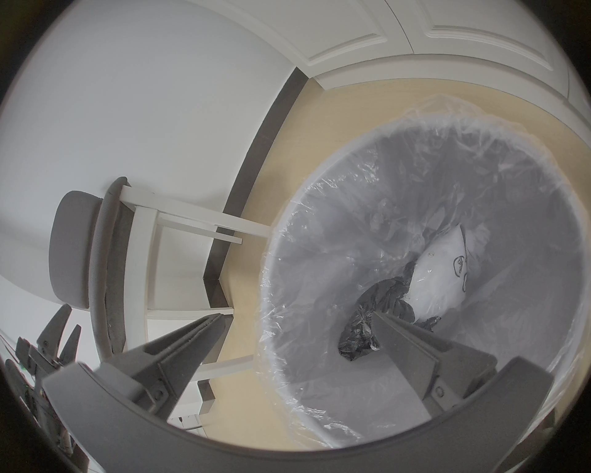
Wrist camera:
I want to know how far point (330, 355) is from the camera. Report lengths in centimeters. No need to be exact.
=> Estimated at 13 cm.
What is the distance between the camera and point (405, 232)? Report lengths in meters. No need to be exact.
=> Estimated at 0.14 m.
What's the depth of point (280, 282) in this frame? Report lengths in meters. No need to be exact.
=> 0.14 m or so.
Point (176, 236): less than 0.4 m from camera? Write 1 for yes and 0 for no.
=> 0
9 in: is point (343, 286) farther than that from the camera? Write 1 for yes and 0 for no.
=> 0
